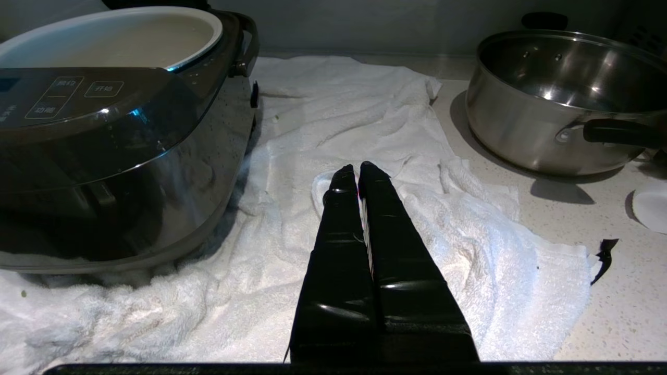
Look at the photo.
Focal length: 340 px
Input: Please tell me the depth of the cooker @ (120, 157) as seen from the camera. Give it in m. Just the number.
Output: 0.219
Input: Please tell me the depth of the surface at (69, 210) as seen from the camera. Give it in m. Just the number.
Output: 0.228
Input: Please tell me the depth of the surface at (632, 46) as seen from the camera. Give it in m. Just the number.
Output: 0.502
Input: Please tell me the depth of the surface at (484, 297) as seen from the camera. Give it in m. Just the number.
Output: 0.285
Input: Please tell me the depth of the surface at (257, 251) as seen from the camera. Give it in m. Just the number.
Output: 0.345
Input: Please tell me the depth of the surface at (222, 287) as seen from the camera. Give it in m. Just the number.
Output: 0.320
